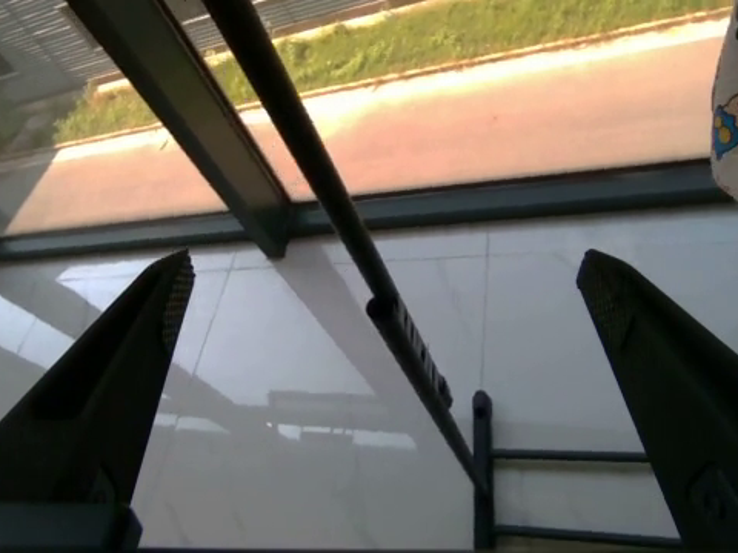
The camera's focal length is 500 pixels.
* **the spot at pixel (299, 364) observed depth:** 107 centimeters
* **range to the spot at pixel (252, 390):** 107 centimeters
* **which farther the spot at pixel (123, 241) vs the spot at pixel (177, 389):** the spot at pixel (123, 241)
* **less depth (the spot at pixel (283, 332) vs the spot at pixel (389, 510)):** the spot at pixel (389, 510)
